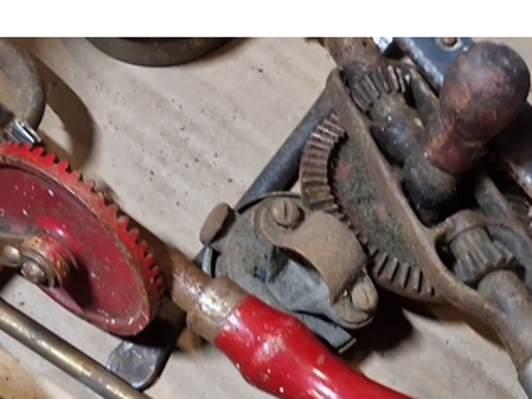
**Am I right that the worn wooden grip at (x=475, y=105) is wider than 1cm? Return a boolean.**
True

